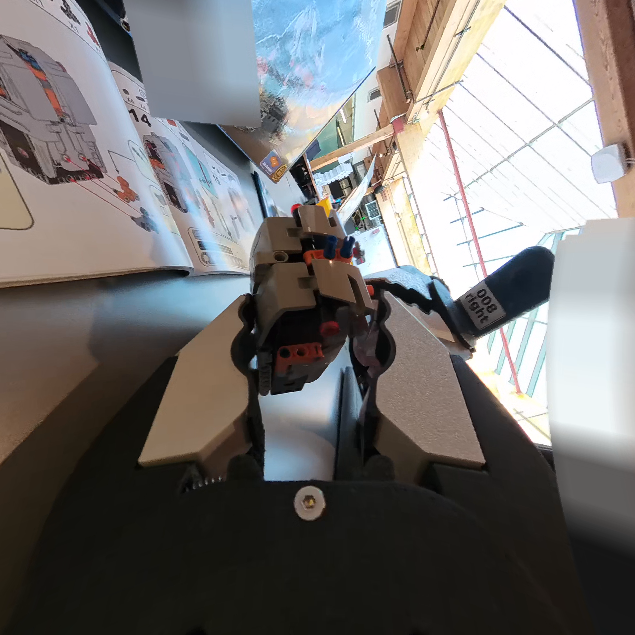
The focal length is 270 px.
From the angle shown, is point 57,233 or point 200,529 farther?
point 57,233

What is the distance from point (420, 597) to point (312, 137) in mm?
483

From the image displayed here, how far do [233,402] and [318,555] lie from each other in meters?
0.041

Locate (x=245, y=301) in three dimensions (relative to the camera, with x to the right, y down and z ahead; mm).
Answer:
(-33, -7, 122)

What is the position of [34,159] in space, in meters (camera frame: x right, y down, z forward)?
(-0.090, -0.050, 0.084)

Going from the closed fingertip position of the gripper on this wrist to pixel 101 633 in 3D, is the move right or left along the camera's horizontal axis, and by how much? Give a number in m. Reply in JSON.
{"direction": "left", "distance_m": 0.030}

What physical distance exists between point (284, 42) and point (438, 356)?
0.288 metres

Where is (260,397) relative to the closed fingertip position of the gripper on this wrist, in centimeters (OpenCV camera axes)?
(-4.1, 7.2, 4.1)

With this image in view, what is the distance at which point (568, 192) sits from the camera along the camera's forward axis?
14.147ft

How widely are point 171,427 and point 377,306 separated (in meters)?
0.097

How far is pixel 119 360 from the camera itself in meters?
0.099

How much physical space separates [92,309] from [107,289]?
0.012 metres

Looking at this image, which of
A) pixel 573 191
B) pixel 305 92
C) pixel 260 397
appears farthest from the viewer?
pixel 573 191

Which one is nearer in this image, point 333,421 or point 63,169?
point 63,169

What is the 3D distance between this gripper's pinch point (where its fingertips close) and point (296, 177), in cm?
504.3

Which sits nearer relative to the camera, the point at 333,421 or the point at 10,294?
the point at 10,294

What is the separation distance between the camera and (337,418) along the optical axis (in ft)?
1.324

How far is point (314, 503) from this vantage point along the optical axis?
52 millimetres

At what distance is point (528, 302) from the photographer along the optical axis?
0.219 m

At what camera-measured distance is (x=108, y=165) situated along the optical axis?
0.107 m

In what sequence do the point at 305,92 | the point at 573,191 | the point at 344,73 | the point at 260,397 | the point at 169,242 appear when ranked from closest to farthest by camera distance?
the point at 169,242 → the point at 260,397 → the point at 305,92 → the point at 344,73 → the point at 573,191

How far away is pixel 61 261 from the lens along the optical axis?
0.083m

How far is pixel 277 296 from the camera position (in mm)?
105

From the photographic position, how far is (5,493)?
2.40 inches

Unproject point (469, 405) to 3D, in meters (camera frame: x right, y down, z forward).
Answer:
(0.042, 0.024, 0.073)

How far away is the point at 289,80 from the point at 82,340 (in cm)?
30.6

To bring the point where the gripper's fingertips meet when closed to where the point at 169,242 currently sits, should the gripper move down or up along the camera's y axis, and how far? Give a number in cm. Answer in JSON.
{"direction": "up", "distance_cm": 2.1}
